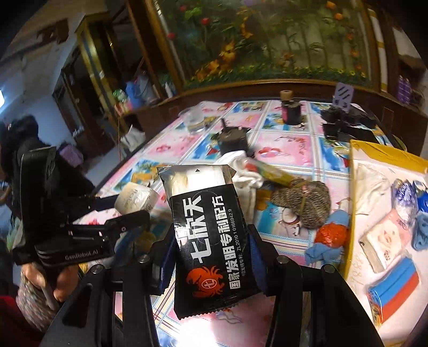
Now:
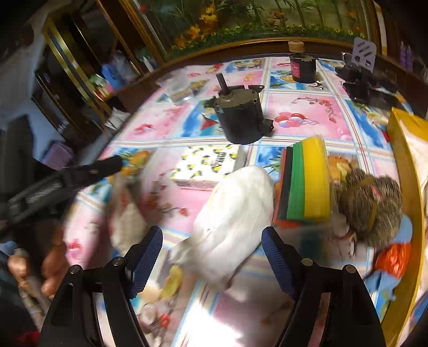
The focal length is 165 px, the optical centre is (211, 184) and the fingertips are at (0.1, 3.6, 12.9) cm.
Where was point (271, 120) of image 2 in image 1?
[253, 152]
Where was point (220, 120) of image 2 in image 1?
[220, 149]
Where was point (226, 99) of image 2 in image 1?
[225, 135]
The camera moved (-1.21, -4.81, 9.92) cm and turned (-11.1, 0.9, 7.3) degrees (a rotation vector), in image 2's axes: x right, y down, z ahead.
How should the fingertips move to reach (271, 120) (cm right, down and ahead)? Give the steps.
Match in image 1: (253, 152)
Lens distortion: too large to triangulate
Depth by eye: about 18.4 cm
Right of the camera: about 7.5 cm
Down from the camera: about -7.9 cm
Offset = (right, down, depth) - fingertips = (7.5, -7.9, 18.4) - (0.1, 3.6, 12.9) = (7.4, -11.5, 5.5) cm
Is that point where the fingertips would close? no
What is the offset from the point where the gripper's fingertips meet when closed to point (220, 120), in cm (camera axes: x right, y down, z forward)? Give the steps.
Match in image 1: (220, 149)
Lens distortion: small
With the camera's turn undone = (220, 149) rotated by (11.1, -0.9, -7.3) degrees = (211, 113)
Disparity in x = 211 - 220 = -9 px, too small to triangulate
Depth by eye: about 19.7 cm
Right of the camera: about 1.1 cm
Down from the camera: about -8.1 cm
Offset = (right, down, depth) - fingertips = (1.1, -8.1, 19.7) - (0.1, 3.6, 12.9) = (1.0, -11.7, 6.8) cm
Is that point where the fingertips would close? no
